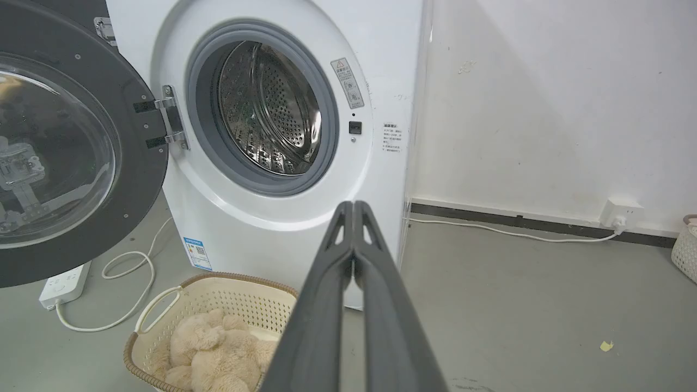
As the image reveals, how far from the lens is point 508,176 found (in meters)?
0.93

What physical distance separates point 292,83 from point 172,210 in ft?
1.63

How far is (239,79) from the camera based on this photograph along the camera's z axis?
2.120ft

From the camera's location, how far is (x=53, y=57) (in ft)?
1.30

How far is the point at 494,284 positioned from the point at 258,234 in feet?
2.21

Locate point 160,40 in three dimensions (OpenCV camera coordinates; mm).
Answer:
(-358, -293, 498)

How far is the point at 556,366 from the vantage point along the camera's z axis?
1.837 feet

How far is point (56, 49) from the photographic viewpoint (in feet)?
1.30

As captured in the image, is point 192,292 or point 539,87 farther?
point 539,87

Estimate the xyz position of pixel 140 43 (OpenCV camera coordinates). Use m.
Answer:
(-0.407, -0.293, 0.506)

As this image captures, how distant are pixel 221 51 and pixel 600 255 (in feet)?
4.01

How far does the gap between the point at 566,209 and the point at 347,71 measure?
3.100 ft

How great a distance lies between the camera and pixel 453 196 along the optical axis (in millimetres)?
1018

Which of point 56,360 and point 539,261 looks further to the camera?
point 539,261

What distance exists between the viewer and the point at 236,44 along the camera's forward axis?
493 millimetres

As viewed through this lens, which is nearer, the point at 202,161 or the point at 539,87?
the point at 202,161

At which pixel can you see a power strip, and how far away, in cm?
(66, 282), 75.0 cm

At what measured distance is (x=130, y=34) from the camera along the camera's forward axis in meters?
0.50
